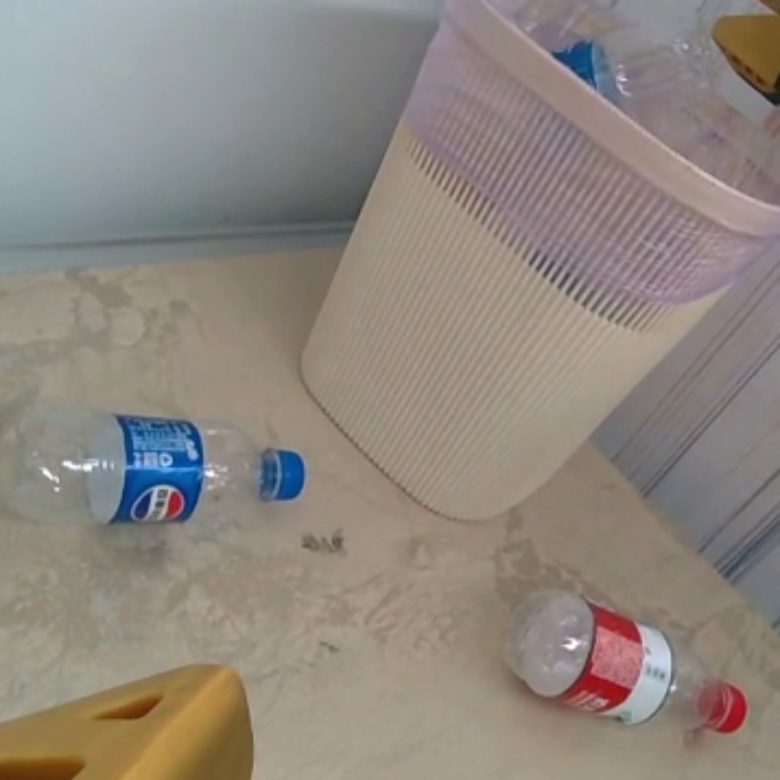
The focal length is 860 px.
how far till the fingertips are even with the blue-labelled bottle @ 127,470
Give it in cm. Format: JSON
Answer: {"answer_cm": 29.4}
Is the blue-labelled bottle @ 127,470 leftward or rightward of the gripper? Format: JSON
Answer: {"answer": "left"}
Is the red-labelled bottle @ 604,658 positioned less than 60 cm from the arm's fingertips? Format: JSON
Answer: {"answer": true}
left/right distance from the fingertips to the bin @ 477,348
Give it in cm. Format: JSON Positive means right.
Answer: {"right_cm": -2.3}
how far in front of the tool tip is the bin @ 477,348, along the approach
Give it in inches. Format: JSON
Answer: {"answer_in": 15.6}
